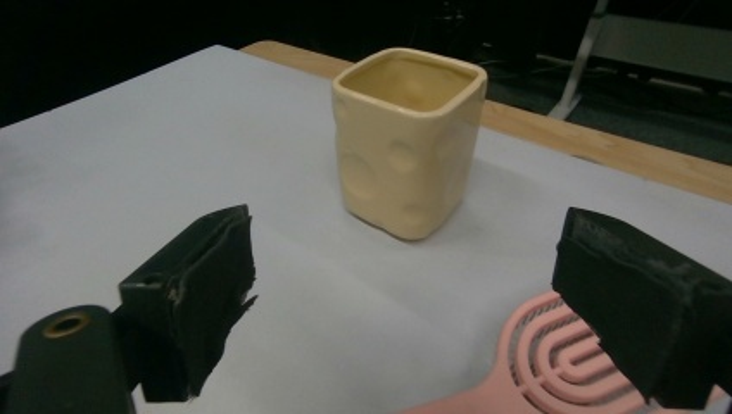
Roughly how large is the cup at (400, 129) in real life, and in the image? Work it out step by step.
Real span ≈ 12.9 cm
Edges: (380, 227), (416, 51)
Span in pixels = sqrt((416 - 380)^2 + (227 - 51)^2) = 180 px
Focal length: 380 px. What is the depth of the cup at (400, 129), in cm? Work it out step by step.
Distance = focal length * real span / span in pixels = 380 * 12.9 / 180 = 27.2 cm
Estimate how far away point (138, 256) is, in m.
0.282
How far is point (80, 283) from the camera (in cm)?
26.5
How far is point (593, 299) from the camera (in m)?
0.081
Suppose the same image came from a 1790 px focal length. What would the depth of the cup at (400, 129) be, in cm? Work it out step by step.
Distance = focal length * real span / span in pixels = 1790 * 12.9 / 180 = 128.3 cm
